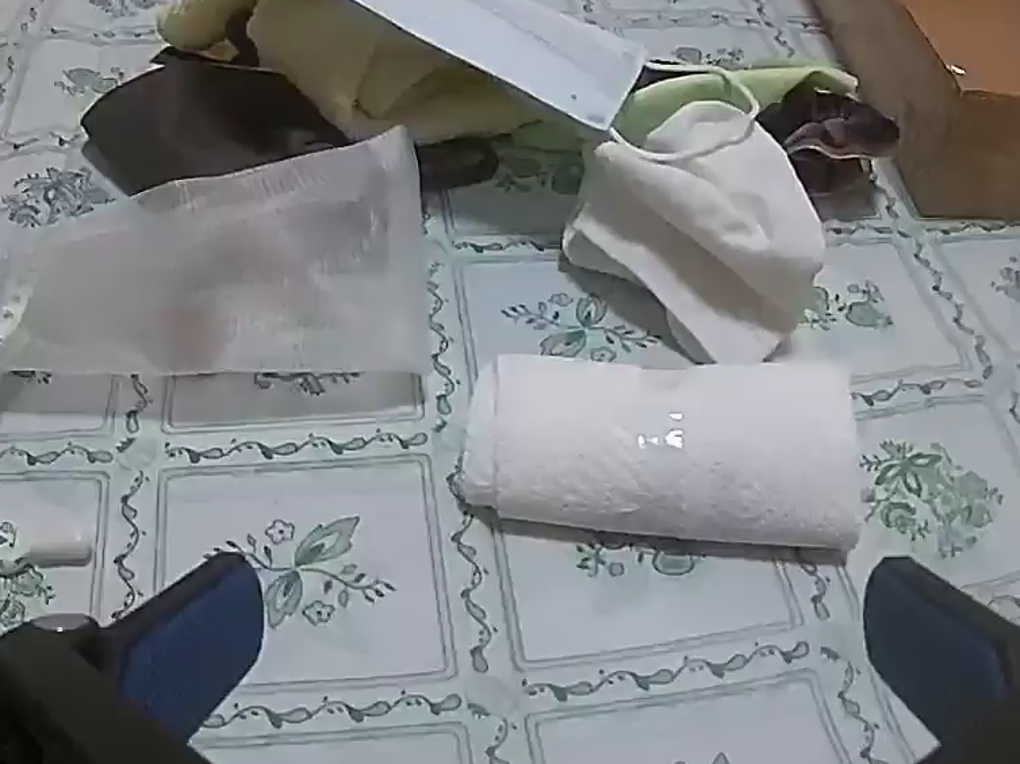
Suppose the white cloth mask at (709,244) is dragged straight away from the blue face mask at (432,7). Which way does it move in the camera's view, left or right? right
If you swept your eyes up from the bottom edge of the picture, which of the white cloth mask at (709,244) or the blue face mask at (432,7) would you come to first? the white cloth mask
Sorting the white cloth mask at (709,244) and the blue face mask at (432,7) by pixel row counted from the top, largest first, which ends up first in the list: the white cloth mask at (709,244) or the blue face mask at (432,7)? the white cloth mask
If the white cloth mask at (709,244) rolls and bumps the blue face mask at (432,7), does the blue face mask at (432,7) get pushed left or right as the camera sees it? left
